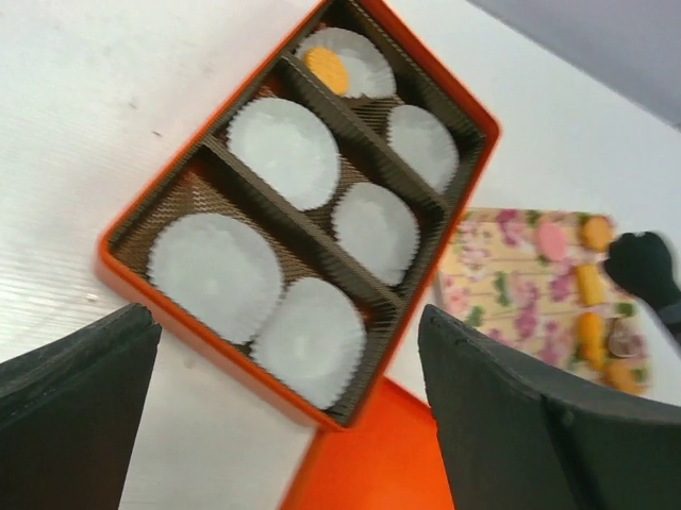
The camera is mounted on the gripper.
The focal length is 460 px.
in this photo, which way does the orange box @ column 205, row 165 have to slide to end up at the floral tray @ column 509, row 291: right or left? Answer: right
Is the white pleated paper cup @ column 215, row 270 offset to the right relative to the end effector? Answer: no
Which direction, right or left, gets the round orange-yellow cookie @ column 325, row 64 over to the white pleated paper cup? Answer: left
